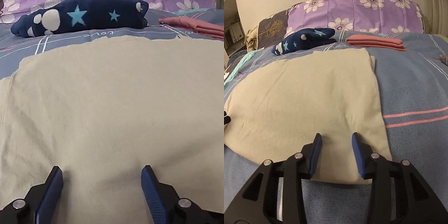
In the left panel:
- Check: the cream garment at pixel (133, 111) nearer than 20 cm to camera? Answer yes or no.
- yes
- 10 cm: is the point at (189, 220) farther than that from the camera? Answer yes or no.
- no
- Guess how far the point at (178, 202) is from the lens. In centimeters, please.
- roughly 7.3 cm
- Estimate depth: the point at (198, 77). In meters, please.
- roughly 0.213 m
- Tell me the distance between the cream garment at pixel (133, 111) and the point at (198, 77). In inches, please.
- roughly 4.7 in
